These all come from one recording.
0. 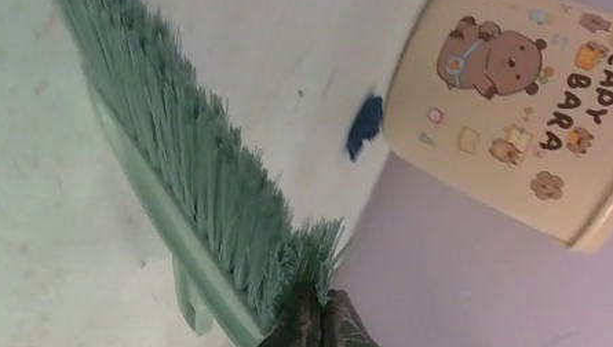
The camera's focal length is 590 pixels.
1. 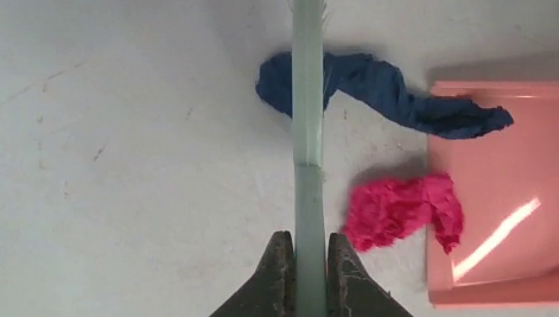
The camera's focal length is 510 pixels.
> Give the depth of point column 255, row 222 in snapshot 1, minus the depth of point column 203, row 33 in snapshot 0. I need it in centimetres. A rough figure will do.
6 centimetres.
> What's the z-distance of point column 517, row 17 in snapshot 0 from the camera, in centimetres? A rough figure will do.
55 centimetres.
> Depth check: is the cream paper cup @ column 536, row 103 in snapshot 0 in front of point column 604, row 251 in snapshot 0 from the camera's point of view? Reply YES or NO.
YES.
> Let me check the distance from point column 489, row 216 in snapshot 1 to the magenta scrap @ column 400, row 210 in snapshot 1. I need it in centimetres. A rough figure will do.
7 centimetres.
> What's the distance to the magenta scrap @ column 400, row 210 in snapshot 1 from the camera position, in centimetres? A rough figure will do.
31 centimetres.
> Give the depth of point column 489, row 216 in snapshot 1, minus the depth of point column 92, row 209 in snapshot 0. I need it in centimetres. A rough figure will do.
8 centimetres.
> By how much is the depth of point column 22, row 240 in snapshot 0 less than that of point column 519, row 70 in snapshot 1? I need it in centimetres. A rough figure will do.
9 centimetres.
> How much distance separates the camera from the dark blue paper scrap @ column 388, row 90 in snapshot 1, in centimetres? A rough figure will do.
30 centimetres.
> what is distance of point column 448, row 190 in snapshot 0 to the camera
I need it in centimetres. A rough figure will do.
76 centimetres.
